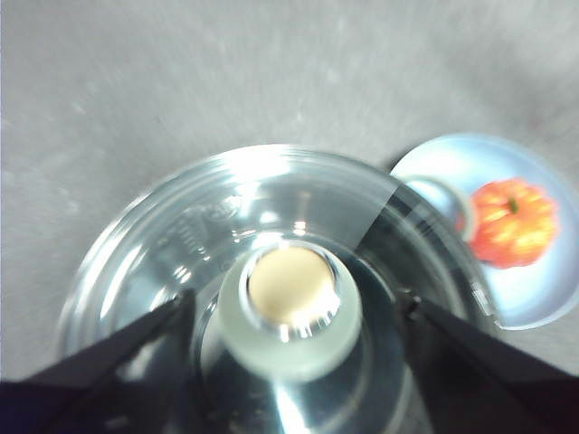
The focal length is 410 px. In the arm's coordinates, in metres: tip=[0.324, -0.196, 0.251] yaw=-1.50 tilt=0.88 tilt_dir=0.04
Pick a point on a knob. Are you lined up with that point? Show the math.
Knob: at (291, 299)
Where the gripper would land if it went straight down: (293, 340)
Gap right in the picture ≈ -0.001 m
Gap up in the picture ≈ 0.016 m
Picture right, in the arm's axes = (cos(yaw), sin(yaw)) = (cos(-1.50), sin(-1.50)) = (0.071, -0.997)
Picture up, in the arm's axes = (-sin(yaw), cos(yaw)) = (0.997, 0.071)
Move = gap right × picture right + gap up × picture up = -0.001 × (0.071, -0.997) + 0.016 × (0.997, 0.071) = (0.016, 0.002) m
Goal = tip + move = (0.324, -0.196) + (0.016, 0.002) = (0.340, -0.194) m
Length of the move = √(0.016² + 0.002²) = 0.016 m
Lined up (within 0.02 m)? 0.016 < 0.02, so yes
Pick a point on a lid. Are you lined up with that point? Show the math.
Lid: at (164, 262)
Where the gripper would land if it went straight down: (293, 340)
Gap right in the picture ≈ -0.085 m
Gap up in the picture ≈ 0.070 m
Picture right, in the arm's axes = (cos(yaw), sin(yaw)) = (cos(-1.50), sin(-1.50)) = (0.071, -0.997)
Picture up, in the arm's axes = (-sin(yaw), cos(yaw)) = (0.997, 0.071)
Move = gap right × picture right + gap up × picture up = -0.085 × (0.071, -0.997) + 0.070 × (0.997, 0.071) = (0.064, 0.090) m
Goal = tip + move = (0.324, -0.196) + (0.064, 0.090) = (0.388, -0.106) m
Length of the move = √(0.064² + 0.090²) = 0.110 m
Lined up (within 0.02 m)? 0.110 ≥ 0.02, so no
